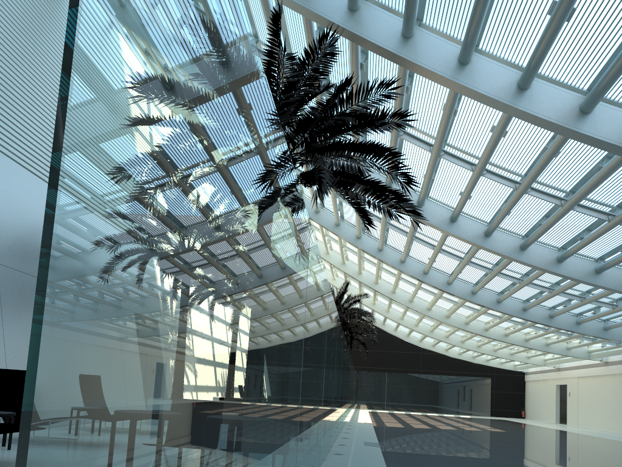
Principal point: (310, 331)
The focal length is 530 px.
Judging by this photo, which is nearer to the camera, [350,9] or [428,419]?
[350,9]

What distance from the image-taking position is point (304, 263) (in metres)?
4.64

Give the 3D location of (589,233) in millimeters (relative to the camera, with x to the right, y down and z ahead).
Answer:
(6319, -2229, 12016)

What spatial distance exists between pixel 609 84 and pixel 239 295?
700 centimetres

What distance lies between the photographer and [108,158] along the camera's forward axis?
3.67 feet

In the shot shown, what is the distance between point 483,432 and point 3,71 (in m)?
17.5

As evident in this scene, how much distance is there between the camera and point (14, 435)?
30.6 feet

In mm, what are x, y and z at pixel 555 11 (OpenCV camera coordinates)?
(2913, -3812, 6309)

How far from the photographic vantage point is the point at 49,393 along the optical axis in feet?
3.11

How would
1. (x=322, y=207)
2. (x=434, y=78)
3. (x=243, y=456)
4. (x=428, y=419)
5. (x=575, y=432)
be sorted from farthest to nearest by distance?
1. (x=428, y=419)
2. (x=575, y=432)
3. (x=322, y=207)
4. (x=434, y=78)
5. (x=243, y=456)

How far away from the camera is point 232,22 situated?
6.61 feet

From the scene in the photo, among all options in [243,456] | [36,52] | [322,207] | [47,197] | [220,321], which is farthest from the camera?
[322,207]

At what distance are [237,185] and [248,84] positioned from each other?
48 centimetres

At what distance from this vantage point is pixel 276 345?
3349 millimetres

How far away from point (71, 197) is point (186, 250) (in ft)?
2.10

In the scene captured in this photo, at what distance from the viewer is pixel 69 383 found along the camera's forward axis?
1.01m

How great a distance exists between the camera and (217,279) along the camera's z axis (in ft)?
6.46

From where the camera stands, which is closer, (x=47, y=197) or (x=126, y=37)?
(x=47, y=197)

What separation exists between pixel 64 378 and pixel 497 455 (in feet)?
37.2

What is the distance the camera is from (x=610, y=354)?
74.4ft

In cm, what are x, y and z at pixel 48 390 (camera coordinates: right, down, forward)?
(-47, 10, 94)

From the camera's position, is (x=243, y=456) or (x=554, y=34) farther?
(x=554, y=34)

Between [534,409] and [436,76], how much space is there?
31.2 meters
